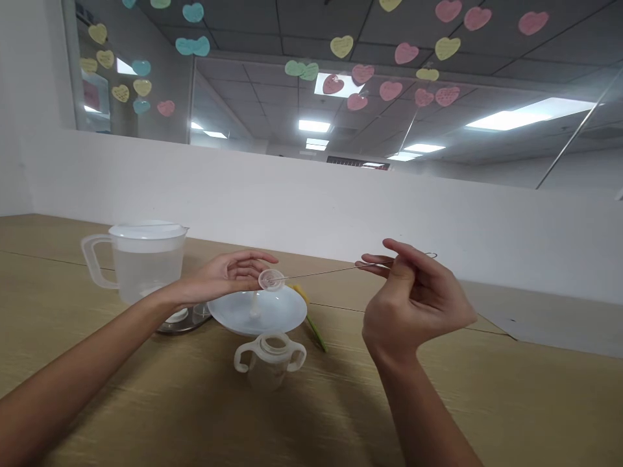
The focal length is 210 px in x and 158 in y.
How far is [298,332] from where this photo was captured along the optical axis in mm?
422

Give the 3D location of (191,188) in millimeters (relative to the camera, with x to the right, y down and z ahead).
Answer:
(-525, -264, 824)

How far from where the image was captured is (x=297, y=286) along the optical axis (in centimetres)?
52.7

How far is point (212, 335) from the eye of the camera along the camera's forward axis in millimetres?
362

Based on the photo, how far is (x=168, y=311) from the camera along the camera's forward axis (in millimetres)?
200

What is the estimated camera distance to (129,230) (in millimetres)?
332

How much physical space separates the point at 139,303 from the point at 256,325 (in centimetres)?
25.8

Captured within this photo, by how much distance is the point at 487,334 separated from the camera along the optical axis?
0.612 metres

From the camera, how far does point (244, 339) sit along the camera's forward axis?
36.9cm

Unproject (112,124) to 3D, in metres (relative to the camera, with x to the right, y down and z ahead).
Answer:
(-1.656, -1.214, 1.444)

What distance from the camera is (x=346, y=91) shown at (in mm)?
2615

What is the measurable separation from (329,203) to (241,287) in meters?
0.813

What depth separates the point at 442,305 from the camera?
16.9 cm

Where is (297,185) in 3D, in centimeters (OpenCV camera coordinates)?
(-7.3, -29.6, 95.9)
